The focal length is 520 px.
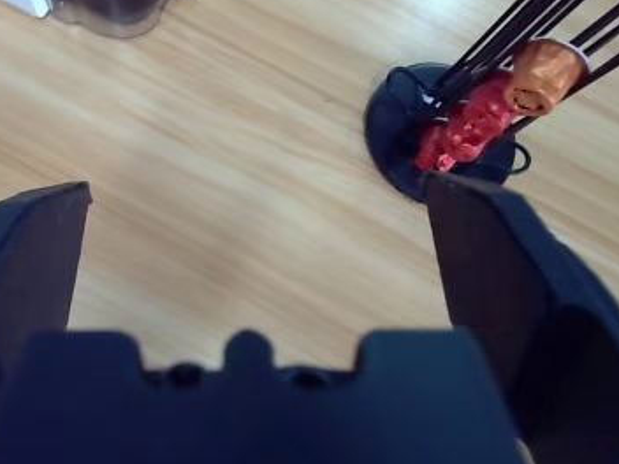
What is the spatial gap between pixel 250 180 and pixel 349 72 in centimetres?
11.5

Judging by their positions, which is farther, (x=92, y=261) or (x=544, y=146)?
(x=544, y=146)

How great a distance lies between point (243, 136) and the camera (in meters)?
0.359

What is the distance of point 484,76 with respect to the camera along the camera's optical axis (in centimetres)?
29.6

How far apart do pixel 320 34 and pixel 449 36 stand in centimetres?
10.5

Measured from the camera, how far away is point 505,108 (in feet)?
0.922

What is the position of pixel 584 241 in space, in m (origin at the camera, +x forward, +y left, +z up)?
(0.407, -0.199, -0.006)

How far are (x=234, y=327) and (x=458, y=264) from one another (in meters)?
0.237

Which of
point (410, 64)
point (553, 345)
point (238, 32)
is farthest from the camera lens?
point (410, 64)

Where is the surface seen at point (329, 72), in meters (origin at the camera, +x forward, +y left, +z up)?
(0.386, -0.015, 0.118)

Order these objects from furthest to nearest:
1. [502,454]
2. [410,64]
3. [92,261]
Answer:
[410,64] → [92,261] → [502,454]

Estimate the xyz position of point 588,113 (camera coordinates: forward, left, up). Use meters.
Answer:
(0.435, -0.218, 0.094)

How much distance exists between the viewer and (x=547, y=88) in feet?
0.839

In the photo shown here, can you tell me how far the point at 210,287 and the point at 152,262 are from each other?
4.0 cm

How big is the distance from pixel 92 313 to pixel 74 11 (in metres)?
0.203

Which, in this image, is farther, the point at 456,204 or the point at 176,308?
the point at 176,308

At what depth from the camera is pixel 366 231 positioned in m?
0.366

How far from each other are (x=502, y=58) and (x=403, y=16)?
0.520 ft

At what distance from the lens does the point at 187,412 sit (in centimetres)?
5.1

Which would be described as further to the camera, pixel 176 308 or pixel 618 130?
pixel 618 130

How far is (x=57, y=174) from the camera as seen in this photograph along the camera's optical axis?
0.321m

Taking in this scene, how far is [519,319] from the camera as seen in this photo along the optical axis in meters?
0.088

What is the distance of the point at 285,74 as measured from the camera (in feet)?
1.238
